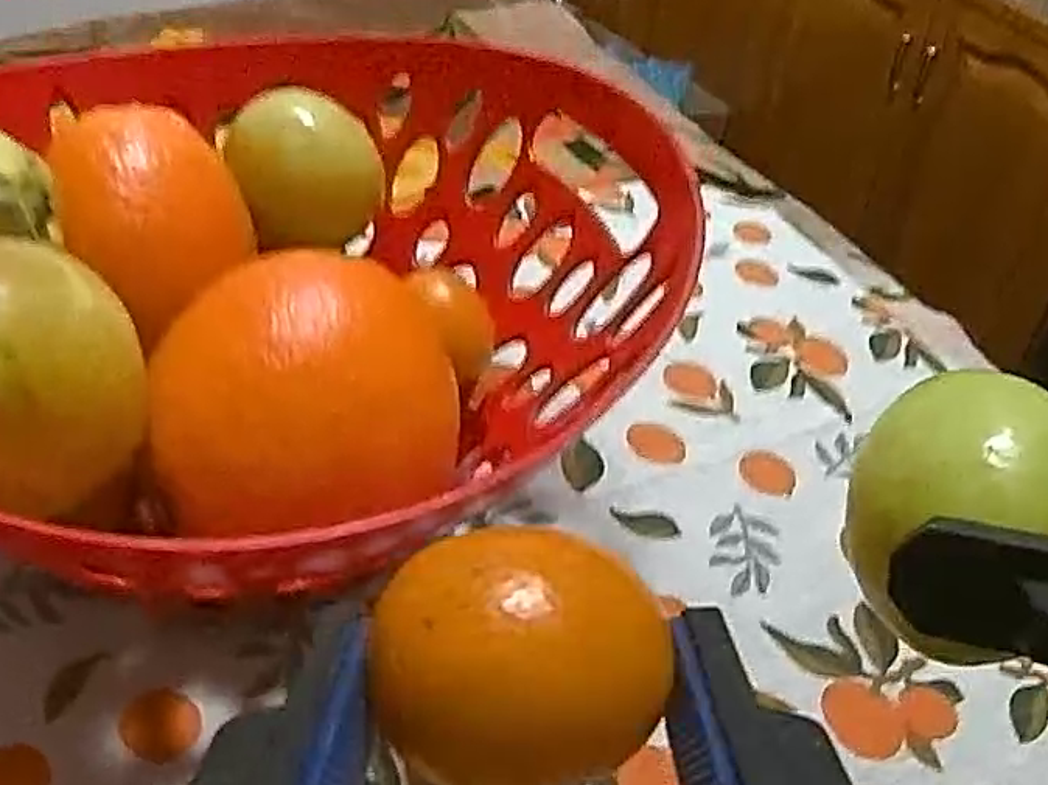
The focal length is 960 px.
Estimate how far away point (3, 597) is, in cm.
23.0
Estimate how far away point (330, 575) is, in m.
0.190
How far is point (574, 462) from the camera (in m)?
0.309
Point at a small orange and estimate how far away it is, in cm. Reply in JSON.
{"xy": [520, 658], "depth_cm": 10.1}
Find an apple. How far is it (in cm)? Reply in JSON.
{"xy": [978, 498], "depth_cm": 14.2}
